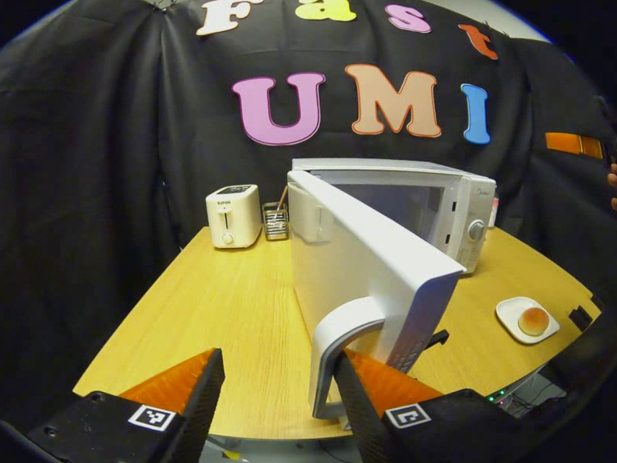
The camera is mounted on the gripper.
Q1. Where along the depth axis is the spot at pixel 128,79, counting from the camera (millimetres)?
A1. 525

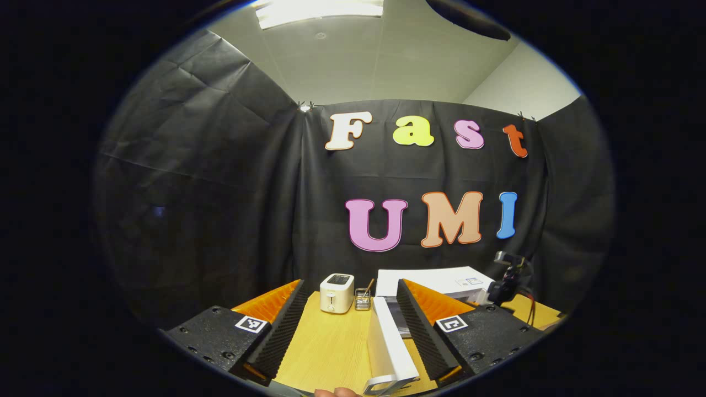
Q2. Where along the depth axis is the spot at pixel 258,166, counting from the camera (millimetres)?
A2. 724

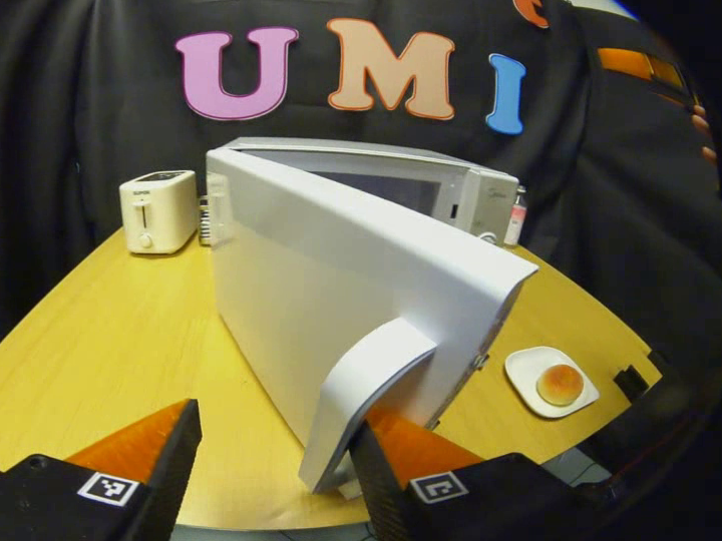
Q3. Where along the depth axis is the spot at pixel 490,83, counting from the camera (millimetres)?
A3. 731

